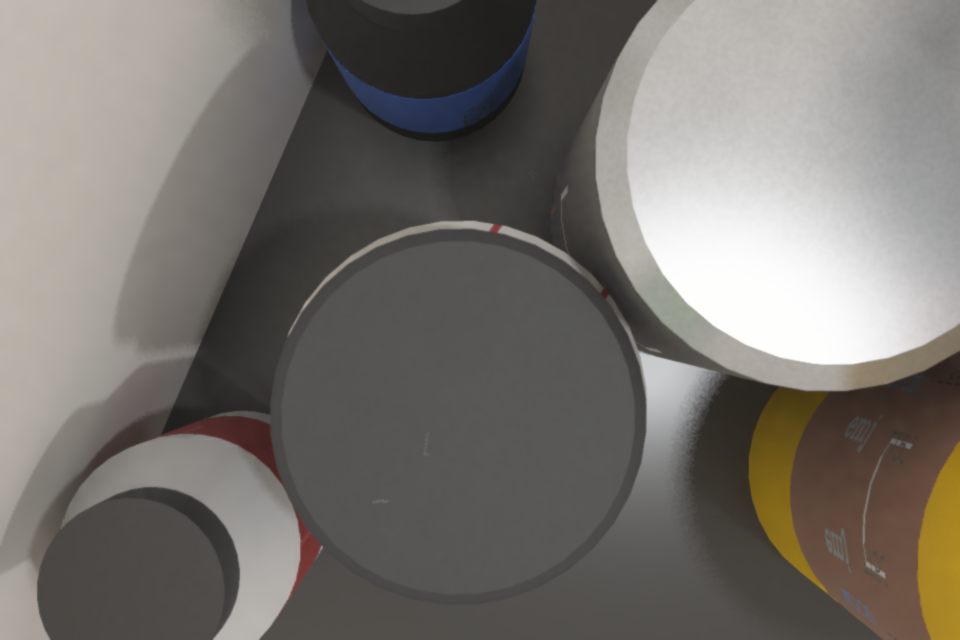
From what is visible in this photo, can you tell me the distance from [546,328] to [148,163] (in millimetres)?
69

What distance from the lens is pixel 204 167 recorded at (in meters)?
0.234

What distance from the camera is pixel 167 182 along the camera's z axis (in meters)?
0.215

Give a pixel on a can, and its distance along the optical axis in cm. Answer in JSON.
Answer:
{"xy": [777, 188], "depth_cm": 17.5}

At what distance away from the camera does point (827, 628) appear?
0.298 m

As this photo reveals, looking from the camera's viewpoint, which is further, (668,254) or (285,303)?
(285,303)

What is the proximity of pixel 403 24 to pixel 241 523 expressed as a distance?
3.52 inches

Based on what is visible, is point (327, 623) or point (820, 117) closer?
point (820, 117)

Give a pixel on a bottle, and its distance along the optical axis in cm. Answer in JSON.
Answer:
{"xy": [178, 540], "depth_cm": 20.2}

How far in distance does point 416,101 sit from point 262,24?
0.104 feet

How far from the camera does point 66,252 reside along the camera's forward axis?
0.181m

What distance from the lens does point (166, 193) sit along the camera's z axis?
8.56 inches

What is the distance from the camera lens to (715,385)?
0.976ft

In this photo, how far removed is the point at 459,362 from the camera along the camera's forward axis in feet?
0.611

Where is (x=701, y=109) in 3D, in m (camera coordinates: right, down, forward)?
(0.031, -0.029, 0.175)

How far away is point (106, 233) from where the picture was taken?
0.195 meters

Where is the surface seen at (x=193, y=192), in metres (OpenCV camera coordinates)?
(-0.053, -0.024, 0.234)

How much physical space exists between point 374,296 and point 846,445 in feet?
0.311

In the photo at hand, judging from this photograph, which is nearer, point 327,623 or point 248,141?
point 248,141
